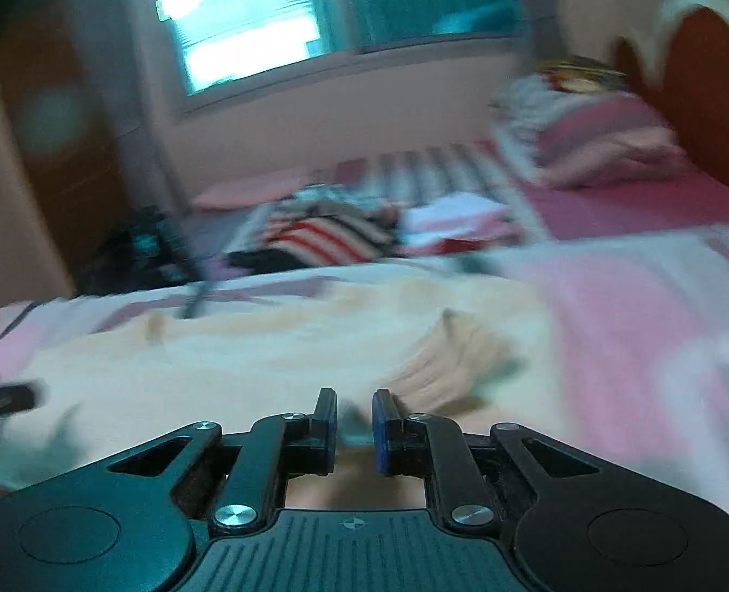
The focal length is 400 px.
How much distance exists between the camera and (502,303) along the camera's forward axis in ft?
0.764

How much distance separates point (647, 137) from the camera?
0.862 metres

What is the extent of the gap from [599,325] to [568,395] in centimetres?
5.9

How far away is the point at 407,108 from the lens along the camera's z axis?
1.591 m

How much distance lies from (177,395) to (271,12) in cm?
191.5

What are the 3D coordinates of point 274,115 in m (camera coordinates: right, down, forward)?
(-0.395, -0.805, 1.637)

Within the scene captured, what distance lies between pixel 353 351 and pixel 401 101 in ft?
5.286

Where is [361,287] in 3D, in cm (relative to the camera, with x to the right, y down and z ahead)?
(-0.2, -0.6, 28.0)

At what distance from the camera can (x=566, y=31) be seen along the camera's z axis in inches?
50.61

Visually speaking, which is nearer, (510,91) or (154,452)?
(154,452)

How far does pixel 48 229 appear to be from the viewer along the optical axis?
194.4 centimetres

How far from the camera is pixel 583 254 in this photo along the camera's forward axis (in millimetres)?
270

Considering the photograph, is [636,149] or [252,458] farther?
[636,149]

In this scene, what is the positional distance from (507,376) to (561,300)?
0.246ft

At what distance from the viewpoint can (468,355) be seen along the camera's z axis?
7.43 inches

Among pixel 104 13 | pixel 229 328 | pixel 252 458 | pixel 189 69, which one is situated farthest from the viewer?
pixel 189 69

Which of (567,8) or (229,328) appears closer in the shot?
(229,328)

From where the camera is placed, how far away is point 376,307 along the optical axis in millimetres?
259

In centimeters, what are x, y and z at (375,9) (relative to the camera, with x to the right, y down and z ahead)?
(5.8, -129.1, 147.9)

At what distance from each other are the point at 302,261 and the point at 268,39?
1.472 m

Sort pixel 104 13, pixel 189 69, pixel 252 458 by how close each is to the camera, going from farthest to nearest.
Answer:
pixel 189 69 → pixel 104 13 → pixel 252 458

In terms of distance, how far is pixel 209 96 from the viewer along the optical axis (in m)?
1.604

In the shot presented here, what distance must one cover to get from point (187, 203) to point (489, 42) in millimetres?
1616
